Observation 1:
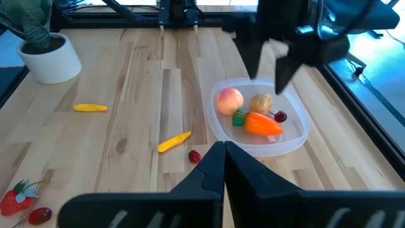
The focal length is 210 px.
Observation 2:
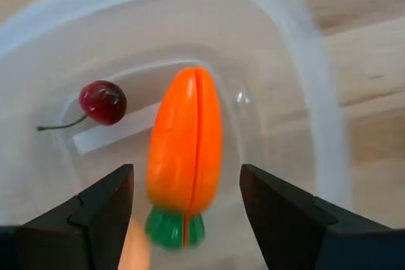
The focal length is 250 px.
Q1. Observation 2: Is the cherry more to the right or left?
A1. Left.

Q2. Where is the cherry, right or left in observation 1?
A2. Left.

